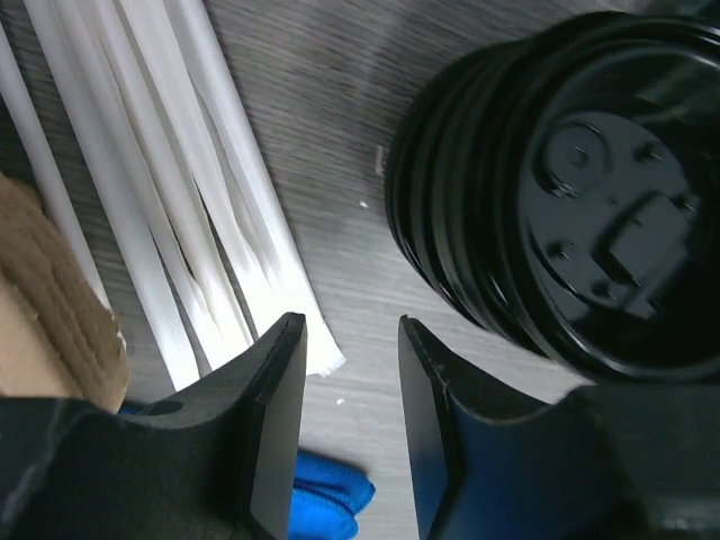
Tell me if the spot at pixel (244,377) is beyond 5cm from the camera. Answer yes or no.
Yes.
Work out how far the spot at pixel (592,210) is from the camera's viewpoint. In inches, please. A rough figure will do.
5in.
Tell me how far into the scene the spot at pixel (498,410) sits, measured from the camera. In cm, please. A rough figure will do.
7cm.
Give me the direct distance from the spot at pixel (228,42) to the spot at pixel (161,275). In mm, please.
85mm.
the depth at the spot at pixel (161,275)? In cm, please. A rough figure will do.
16cm.
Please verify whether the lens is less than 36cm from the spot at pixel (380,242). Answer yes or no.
Yes.
